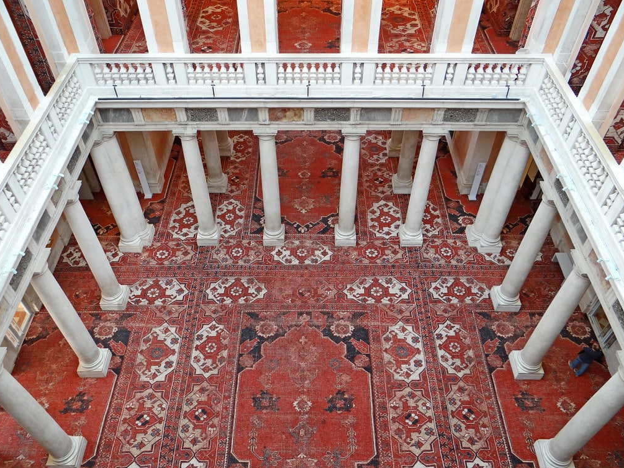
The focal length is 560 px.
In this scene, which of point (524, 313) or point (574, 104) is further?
point (524, 313)

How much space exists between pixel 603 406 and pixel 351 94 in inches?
237

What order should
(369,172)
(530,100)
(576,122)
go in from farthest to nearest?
(369,172) > (530,100) > (576,122)

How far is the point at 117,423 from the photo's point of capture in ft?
30.5

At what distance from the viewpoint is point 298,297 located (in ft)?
36.5

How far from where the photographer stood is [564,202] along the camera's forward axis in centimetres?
816

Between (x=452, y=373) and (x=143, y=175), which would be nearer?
(x=452, y=373)

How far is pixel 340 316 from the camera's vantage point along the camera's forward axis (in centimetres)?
1080

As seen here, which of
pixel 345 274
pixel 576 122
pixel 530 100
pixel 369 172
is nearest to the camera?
pixel 576 122

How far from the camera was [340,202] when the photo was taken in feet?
38.1

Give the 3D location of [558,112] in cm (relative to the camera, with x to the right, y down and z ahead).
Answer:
(372, -183, 841)

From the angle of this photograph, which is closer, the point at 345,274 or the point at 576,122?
the point at 576,122

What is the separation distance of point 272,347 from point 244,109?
4.34m

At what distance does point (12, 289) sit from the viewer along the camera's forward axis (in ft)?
22.6

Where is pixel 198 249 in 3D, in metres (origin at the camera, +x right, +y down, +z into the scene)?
(-2.44, 0.33, 12.02)

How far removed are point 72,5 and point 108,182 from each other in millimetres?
3158

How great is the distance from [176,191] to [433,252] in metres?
6.20

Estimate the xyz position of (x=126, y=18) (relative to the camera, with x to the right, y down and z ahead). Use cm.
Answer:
(-418, -488, 1259)

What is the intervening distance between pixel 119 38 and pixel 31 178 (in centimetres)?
611

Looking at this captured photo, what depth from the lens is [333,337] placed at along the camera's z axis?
10489 millimetres

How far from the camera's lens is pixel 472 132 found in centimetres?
1220

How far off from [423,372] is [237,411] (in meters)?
3.33

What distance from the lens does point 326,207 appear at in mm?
12984
